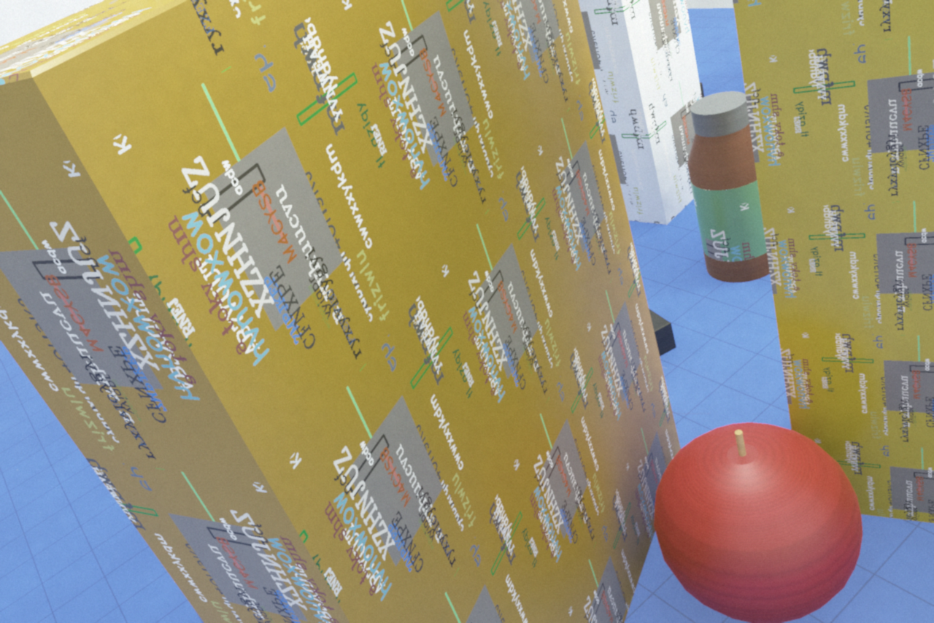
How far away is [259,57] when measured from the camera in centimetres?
15.7

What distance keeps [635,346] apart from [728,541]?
0.088 m

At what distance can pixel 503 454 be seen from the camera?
0.788 ft

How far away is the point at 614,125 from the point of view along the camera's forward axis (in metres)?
0.555

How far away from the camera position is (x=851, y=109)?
0.245 m

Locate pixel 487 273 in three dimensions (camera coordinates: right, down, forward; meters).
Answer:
(0.006, -0.010, 0.232)

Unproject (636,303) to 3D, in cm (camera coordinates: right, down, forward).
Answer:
(6.8, -0.3, 33.8)

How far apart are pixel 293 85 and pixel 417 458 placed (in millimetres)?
91

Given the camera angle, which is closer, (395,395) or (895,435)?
(395,395)

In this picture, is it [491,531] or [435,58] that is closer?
[435,58]

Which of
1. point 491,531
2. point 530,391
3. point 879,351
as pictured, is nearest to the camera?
point 491,531

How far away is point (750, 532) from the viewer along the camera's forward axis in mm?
275

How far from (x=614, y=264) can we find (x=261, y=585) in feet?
0.595

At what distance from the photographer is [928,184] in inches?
9.77

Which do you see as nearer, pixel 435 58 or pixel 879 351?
pixel 435 58

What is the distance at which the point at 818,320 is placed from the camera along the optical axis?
291 millimetres

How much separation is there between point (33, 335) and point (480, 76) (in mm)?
129

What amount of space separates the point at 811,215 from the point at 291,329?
18.2cm

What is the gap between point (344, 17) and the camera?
0.178 meters

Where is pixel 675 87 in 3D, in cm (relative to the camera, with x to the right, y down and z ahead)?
(13.7, -14.7, 55.4)

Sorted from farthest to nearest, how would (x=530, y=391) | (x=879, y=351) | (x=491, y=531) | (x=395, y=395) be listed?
(x=879, y=351)
(x=530, y=391)
(x=491, y=531)
(x=395, y=395)

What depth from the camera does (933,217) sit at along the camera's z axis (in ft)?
0.831

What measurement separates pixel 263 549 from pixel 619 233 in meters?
0.193
